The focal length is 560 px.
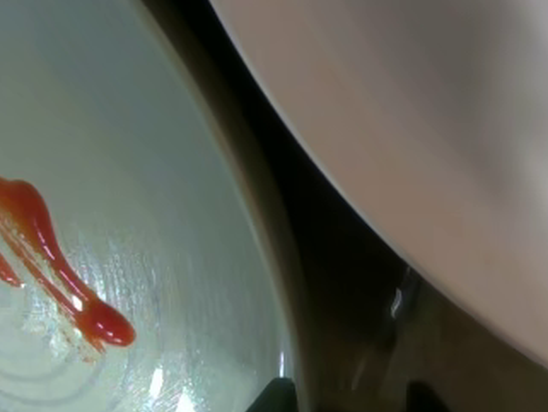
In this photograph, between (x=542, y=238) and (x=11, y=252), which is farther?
(x=11, y=252)

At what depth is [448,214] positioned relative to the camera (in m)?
0.07

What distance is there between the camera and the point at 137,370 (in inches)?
5.04

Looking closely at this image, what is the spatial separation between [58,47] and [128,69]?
0.01m

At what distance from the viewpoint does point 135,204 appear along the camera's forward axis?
10.9cm

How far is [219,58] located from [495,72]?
0.05 m

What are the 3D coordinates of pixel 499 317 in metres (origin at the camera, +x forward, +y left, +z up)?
(0.072, -0.031, -0.015)

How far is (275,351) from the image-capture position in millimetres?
108

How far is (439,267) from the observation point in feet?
0.24

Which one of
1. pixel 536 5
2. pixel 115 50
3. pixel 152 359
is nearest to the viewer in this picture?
pixel 536 5

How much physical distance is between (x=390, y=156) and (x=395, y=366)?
2.12 inches

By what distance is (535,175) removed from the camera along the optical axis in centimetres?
7.4

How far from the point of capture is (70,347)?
0.442 feet

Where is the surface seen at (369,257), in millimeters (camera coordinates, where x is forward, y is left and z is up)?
(101, -18, -9)

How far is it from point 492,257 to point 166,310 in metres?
0.07

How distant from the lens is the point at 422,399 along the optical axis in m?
0.08

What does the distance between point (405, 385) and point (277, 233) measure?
0.04 m

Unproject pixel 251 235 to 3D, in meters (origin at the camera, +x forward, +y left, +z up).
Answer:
(0.100, 0.004, -0.005)

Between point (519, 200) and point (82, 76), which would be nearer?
point (519, 200)

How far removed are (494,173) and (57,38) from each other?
0.08m

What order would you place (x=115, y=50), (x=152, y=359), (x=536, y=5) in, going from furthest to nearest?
(x=152, y=359) → (x=115, y=50) → (x=536, y=5)

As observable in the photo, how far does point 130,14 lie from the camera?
0.308 feet

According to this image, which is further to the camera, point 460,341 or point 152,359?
point 152,359
